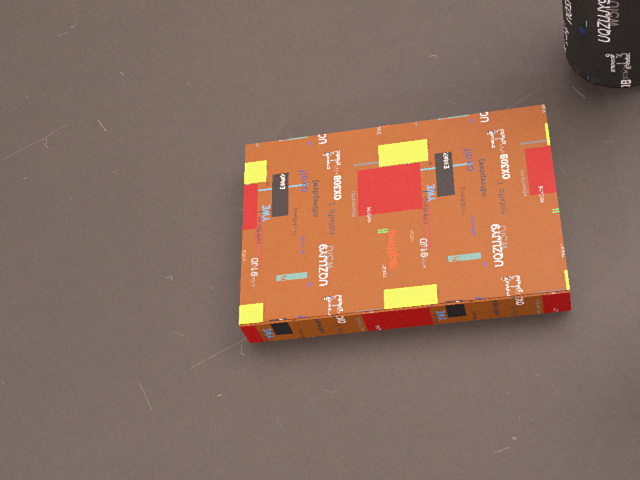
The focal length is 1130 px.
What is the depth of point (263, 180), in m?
0.66
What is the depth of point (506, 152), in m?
0.64
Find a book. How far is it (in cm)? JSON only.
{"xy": [402, 227], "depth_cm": 62.4}
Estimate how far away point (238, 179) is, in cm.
69.4
